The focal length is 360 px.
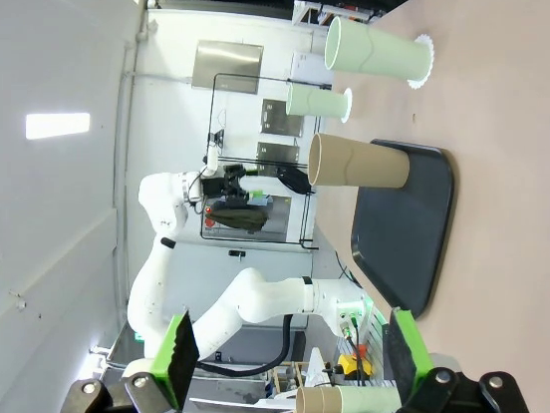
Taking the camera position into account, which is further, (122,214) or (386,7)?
(122,214)

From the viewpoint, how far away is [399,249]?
584 mm

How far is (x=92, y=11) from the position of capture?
2645mm

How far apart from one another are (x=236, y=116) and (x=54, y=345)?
10.391ft

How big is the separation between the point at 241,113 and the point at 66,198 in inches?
87.56

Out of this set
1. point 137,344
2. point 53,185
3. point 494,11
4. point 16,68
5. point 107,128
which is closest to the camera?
point 494,11

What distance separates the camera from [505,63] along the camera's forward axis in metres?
0.34

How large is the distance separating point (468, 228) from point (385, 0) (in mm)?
2226

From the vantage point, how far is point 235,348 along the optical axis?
16.640 ft

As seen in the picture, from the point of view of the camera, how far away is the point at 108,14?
2973 millimetres

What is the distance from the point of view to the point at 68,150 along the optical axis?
2.80 meters

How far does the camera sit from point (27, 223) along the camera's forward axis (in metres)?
2.25

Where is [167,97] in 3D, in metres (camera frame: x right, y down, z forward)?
(-1.291, -1.319, 4.095)

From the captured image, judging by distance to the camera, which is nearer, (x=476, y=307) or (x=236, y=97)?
(x=476, y=307)

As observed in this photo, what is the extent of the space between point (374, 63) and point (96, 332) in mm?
4228

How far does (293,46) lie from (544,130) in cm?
419.3

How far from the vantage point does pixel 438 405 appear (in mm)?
82

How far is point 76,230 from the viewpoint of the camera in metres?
3.14

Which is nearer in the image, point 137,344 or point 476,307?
point 476,307

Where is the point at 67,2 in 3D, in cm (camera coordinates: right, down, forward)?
(-163.8, -161.6, 218.9)

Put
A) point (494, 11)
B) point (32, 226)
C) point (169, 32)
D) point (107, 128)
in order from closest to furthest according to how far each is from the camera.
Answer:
point (494, 11)
point (32, 226)
point (107, 128)
point (169, 32)

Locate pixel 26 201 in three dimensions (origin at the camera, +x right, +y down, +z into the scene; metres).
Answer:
(-1.835, -0.058, 2.226)

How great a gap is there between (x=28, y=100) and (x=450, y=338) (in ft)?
8.96
